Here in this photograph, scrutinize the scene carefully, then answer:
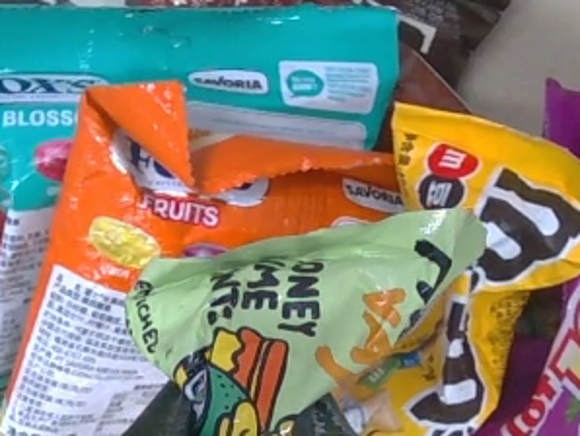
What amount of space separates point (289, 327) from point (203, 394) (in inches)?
0.68

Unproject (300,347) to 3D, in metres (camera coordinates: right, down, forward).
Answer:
(0.002, 0.021, 0.119)

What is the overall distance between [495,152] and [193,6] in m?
0.101

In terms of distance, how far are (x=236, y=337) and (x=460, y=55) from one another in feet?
0.549

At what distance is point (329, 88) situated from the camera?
0.220 metres

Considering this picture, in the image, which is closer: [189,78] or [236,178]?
[236,178]

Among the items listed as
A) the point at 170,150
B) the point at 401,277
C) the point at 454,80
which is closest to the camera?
the point at 401,277

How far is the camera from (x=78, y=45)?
205 mm

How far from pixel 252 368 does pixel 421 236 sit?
37mm

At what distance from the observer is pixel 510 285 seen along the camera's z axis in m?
0.185

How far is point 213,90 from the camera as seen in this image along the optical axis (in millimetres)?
207

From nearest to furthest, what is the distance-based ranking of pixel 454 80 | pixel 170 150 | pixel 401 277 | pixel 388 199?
pixel 401 277, pixel 170 150, pixel 388 199, pixel 454 80

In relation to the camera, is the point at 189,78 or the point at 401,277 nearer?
the point at 401,277

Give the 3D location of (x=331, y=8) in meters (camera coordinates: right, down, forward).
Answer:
(0.012, -0.059, 0.219)

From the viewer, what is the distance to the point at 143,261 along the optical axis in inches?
7.32

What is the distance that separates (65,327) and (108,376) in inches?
0.74

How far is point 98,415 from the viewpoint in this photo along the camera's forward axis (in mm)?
209

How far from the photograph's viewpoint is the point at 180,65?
0.211 m

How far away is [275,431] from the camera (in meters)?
0.117

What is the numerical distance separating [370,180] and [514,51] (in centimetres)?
10.7

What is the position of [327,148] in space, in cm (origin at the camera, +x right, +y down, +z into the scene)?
(1.0, -1.7, 19.4)

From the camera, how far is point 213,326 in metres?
0.123

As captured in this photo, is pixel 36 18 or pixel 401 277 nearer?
pixel 401 277
